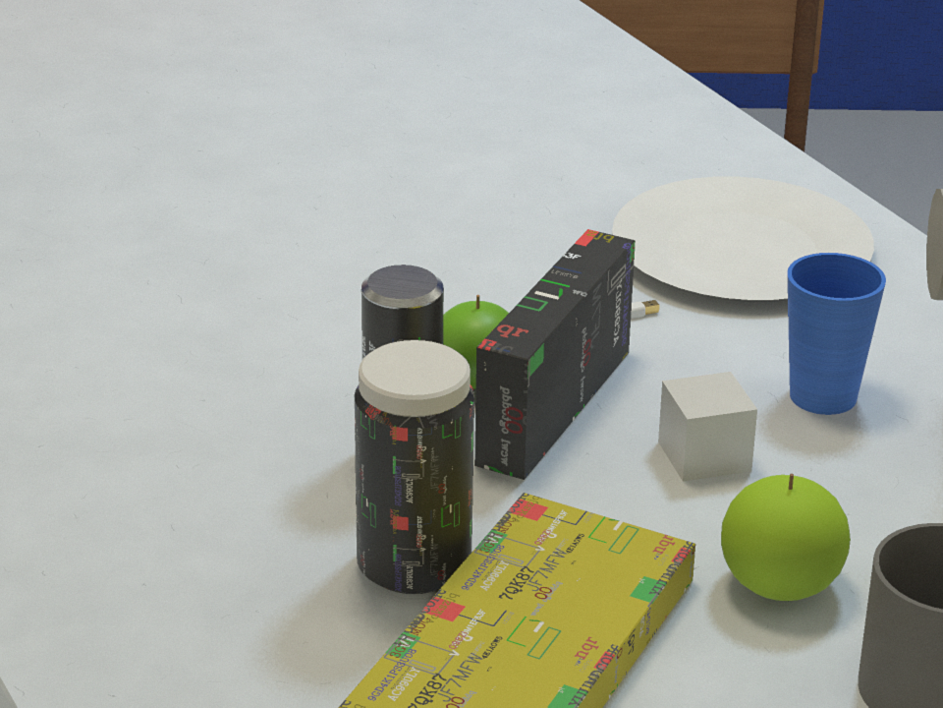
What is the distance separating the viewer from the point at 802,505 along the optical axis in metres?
1.37

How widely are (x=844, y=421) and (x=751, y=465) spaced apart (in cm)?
9.5

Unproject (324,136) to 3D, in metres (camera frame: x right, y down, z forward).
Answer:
(-0.126, -0.186, 1.952)

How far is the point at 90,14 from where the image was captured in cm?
217.2

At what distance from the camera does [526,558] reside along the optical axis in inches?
54.56

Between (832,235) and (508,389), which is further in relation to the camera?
(832,235)

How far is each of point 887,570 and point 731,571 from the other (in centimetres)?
13.2

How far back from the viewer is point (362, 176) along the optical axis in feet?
6.19

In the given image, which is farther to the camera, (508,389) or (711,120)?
(711,120)

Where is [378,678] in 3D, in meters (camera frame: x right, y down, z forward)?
(-0.052, 0.182, 1.286)

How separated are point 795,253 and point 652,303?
0.483 feet

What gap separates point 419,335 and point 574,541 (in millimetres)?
168

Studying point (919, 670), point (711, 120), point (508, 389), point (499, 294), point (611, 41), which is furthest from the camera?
point (611, 41)

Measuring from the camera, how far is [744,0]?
2821 millimetres

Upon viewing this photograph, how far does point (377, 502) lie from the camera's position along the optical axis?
1.37 m

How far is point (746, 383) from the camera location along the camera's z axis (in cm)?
161.8

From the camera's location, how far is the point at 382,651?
1.35m
